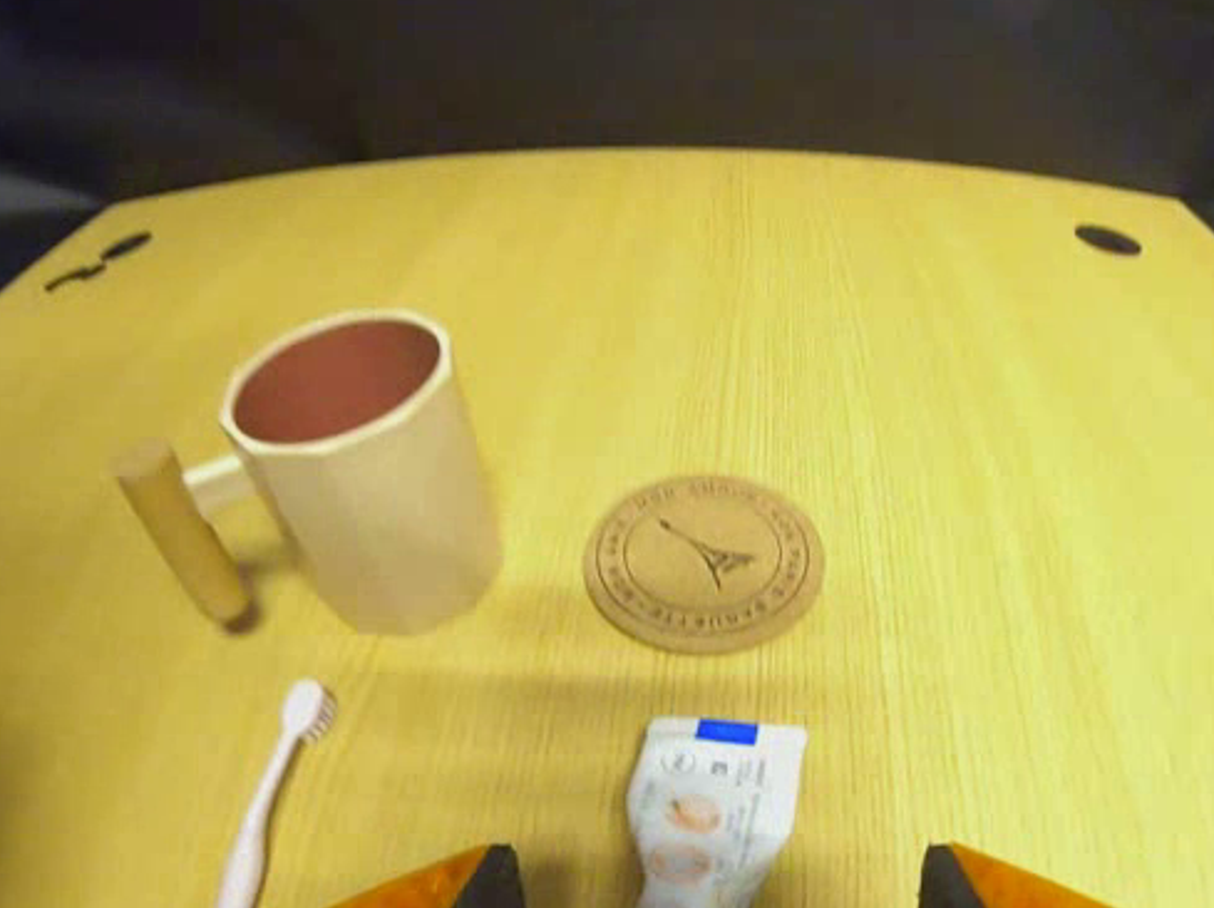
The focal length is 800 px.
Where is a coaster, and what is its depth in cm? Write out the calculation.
Pixel: (703, 564)
Opposite edges: (584, 564), (822, 564)
Span in pixels = 822 − 584 = 238 px
True span ≈ 9.4 cm
Distance from the camera = focal length × true span ÷ span in pixels = 800 × 9.4 ÷ 238 = 31.6 cm
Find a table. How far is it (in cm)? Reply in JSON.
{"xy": [1063, 596], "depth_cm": 29.7}
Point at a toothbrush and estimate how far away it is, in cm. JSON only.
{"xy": [261, 819], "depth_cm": 21.8}
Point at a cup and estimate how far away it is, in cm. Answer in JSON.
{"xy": [381, 482], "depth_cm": 22.4}
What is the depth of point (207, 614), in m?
0.262
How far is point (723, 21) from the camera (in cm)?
52.7
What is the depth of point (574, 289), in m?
0.477
